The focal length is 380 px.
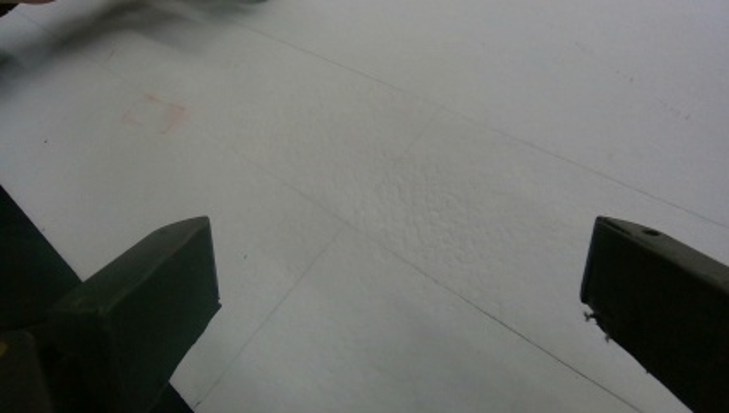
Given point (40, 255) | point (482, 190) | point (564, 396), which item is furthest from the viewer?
point (40, 255)

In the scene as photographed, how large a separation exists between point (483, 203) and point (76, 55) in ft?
1.15

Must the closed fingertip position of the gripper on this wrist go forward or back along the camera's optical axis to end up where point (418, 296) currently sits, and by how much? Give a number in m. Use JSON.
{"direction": "forward", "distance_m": 0.061}

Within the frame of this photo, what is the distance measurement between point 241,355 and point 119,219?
12.0cm

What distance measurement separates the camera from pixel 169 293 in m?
0.07

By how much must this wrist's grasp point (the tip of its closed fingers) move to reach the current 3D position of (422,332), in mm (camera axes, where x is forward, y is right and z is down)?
(52, 17, 49)

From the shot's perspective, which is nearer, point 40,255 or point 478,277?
point 478,277

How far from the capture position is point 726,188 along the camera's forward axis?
17.6cm

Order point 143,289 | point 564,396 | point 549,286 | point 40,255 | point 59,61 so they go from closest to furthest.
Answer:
point 143,289, point 564,396, point 549,286, point 40,255, point 59,61

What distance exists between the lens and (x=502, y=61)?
0.24 meters

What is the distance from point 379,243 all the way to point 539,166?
9.4cm

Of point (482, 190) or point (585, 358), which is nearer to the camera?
point (585, 358)

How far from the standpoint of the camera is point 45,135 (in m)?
0.27

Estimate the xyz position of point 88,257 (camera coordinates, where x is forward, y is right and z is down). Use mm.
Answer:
(213, -158, 29)

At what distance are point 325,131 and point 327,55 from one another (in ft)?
0.23

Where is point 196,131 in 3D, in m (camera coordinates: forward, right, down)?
(0.249, -0.111, -0.050)

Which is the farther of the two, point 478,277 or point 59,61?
point 59,61

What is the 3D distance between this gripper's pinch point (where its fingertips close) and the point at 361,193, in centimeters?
9.4

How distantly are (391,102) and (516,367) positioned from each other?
16.1 centimetres

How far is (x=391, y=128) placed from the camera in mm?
224

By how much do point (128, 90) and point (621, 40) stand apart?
1.125ft

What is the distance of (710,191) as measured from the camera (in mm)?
176

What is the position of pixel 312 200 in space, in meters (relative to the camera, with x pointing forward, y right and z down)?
(0.208, -0.029, -0.003)

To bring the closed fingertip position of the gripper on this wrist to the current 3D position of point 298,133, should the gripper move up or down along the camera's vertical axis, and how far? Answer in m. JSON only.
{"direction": "up", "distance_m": 0.052}

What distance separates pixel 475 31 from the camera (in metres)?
0.25

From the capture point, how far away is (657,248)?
73 millimetres

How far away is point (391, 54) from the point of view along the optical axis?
25.6 centimetres
